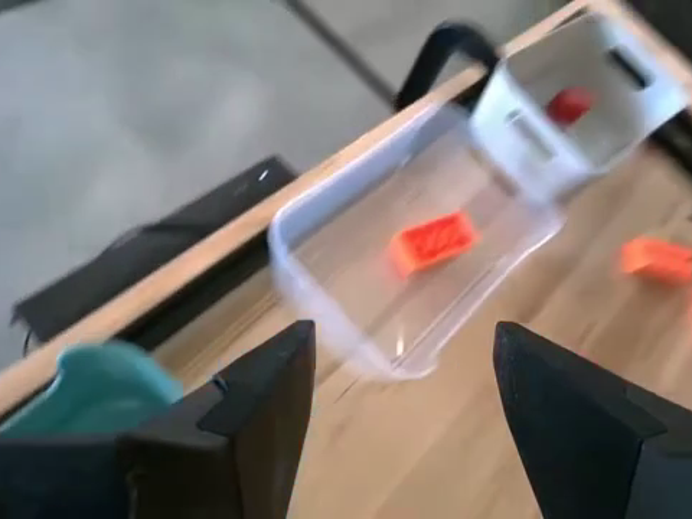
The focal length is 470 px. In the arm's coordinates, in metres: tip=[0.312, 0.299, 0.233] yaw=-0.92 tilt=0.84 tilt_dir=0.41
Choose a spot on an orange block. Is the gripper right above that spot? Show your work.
Orange block: at (440, 238)
Going straight down, the gripper lands at: (294, 443)
Offset right in the image ≈ 0.106 m
Offset up in the image ≈ 0.161 m
Image right, in the arm's axes = (cos(yaw), sin(yaw)) = (cos(-0.92), sin(-0.92)) = (0.606, -0.796)
Image up, in the arm's axes = (-sin(yaw), cos(yaw)) = (0.796, 0.606)
Move = offset right · image right + offset up · image up = 0.106 · (0.606, -0.796) + 0.161 · (0.796, 0.606) = (0.192, 0.013) m
Target = tip + move = (0.312, 0.299) + (0.192, 0.013) = (0.504, 0.312) m
Distance to move = √(0.192² + 0.013²) = 0.192 m
Lined up (within 0.02 m)? 0.192 ≥ 0.02, so no
